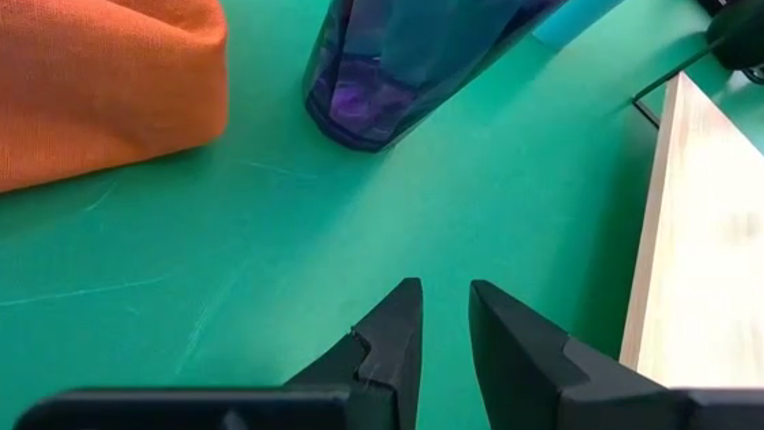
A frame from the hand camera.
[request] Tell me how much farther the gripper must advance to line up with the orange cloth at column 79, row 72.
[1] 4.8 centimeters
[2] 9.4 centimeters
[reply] 1
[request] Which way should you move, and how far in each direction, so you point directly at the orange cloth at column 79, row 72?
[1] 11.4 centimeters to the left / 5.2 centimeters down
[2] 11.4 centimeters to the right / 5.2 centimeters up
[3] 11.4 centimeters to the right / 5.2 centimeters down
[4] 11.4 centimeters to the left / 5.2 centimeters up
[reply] 4
